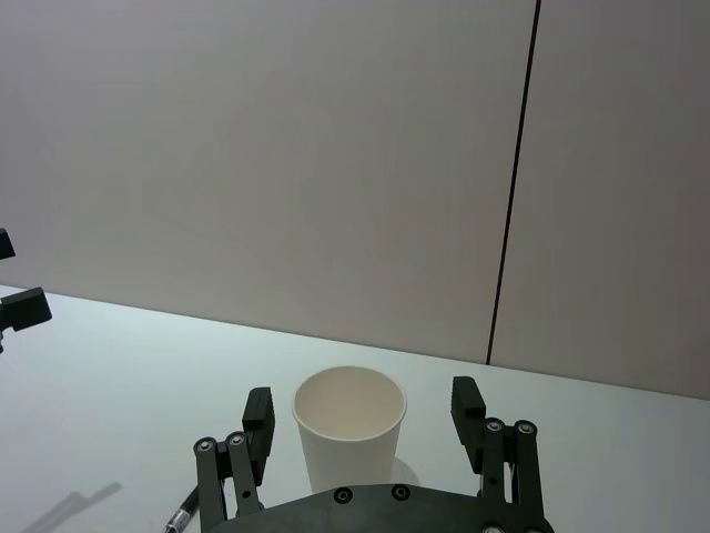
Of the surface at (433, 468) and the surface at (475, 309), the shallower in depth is the surface at (433, 468).
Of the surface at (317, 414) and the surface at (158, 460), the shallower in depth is the surface at (317, 414).
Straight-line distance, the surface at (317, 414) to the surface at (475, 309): 0.25 meters.
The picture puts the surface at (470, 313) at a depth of 0.54 meters.
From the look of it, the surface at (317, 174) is 0.53 meters from the camera.
